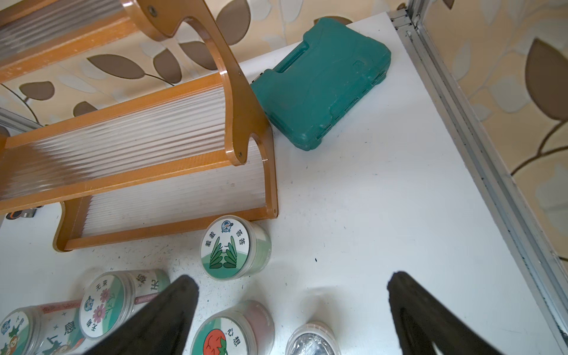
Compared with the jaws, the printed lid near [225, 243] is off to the left.
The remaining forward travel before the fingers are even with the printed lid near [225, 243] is 15.1 cm.
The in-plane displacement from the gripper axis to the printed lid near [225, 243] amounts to 9.2 cm to the left and 12.4 cm down.
